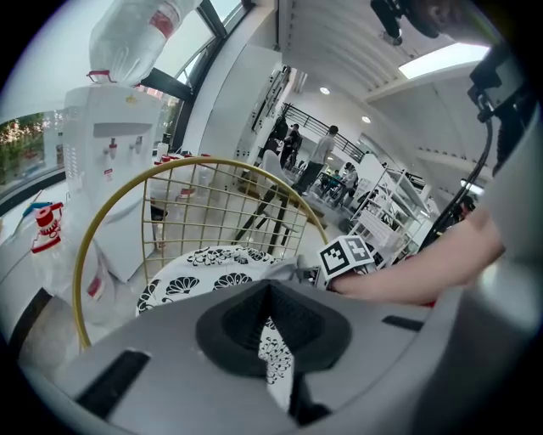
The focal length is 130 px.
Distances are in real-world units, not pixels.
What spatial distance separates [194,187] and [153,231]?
601 mm

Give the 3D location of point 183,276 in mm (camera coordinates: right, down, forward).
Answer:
(-174, 119, 220)

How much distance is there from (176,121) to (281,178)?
4.552ft

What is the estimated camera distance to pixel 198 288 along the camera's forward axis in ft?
0.764

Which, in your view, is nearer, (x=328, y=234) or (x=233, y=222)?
(x=233, y=222)

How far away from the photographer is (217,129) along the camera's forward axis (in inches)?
45.74

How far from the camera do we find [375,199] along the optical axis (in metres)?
2.626

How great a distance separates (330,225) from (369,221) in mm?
897

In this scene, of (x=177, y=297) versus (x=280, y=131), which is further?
(x=280, y=131)

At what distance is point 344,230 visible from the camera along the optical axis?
9.945ft

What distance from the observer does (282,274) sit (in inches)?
14.25

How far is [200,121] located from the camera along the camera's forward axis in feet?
3.643

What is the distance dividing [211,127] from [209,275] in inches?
59.20

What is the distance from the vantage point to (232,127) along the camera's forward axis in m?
1.155

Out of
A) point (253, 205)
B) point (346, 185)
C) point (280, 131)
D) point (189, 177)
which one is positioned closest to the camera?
point (189, 177)

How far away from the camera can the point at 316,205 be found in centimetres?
282.3

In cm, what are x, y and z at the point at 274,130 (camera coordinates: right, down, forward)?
(12.0, -203.0, 264.2)
